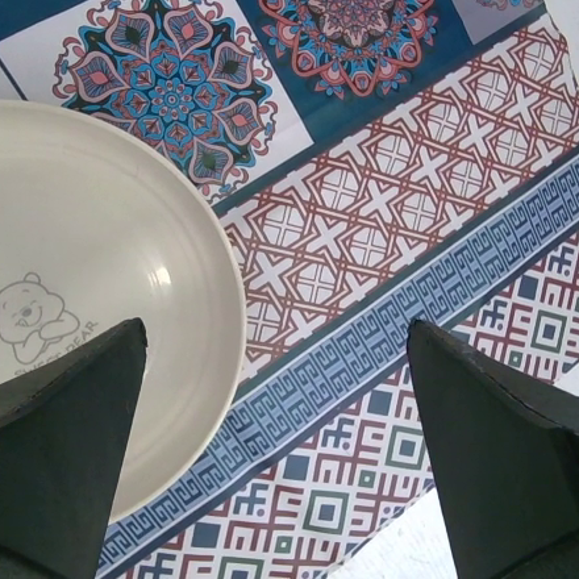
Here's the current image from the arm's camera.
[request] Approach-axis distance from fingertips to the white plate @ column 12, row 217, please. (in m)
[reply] 0.088 metres.
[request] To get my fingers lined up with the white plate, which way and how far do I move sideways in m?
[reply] Left by 0.123 metres.
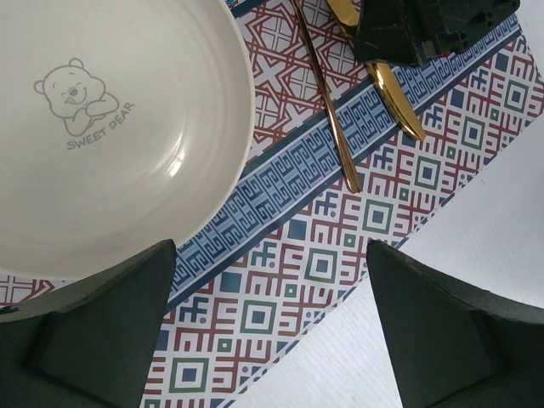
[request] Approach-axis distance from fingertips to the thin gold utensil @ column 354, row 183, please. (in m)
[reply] 0.101 metres.
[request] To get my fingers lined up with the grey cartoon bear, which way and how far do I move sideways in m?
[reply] Left by 0.113 metres.
